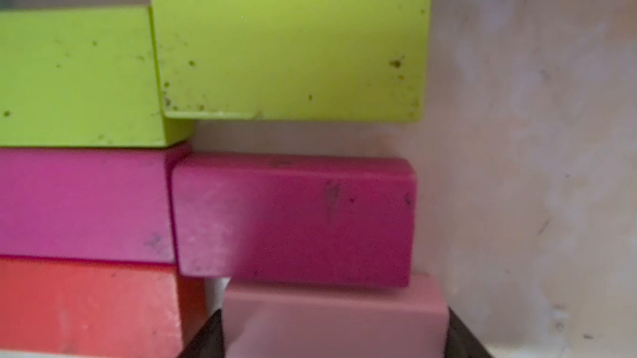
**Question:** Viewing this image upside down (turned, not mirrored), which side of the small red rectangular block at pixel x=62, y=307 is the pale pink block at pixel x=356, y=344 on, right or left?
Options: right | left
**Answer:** left

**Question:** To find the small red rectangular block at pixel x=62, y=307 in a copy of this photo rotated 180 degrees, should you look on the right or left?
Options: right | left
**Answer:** right

